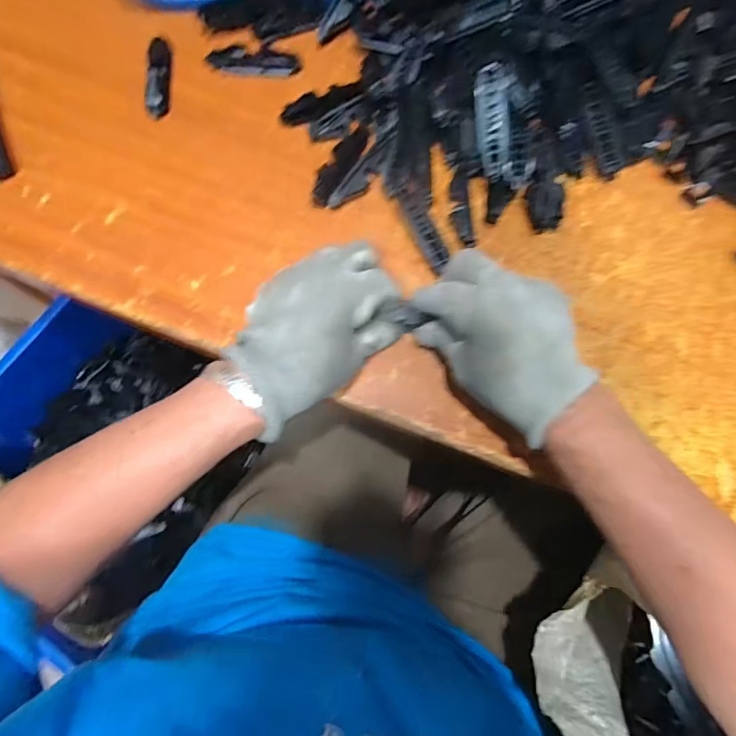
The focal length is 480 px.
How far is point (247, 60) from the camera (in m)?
0.412
